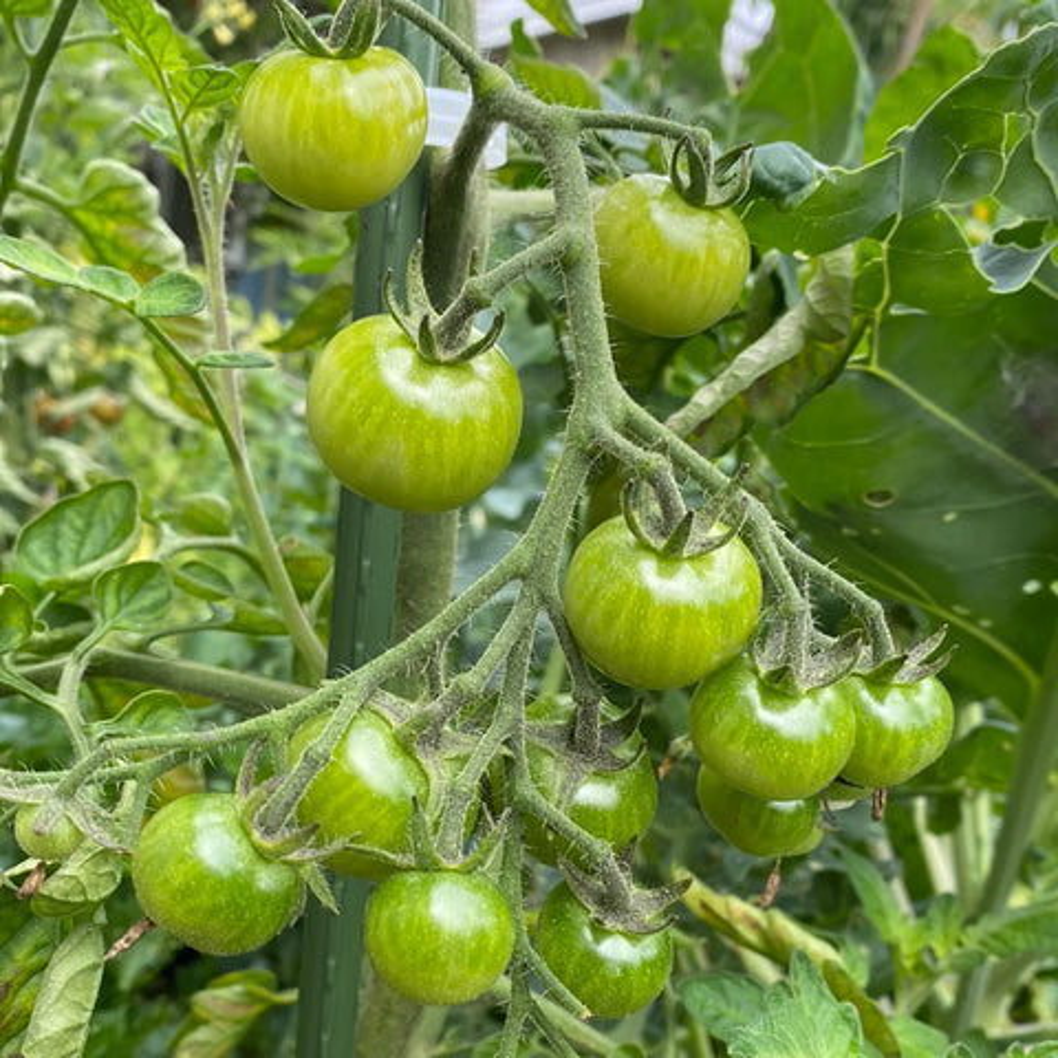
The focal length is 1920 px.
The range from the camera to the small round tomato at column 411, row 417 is 27.7 cm.
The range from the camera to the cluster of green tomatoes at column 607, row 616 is 27.5 cm.
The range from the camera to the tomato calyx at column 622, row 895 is 28.8 cm.
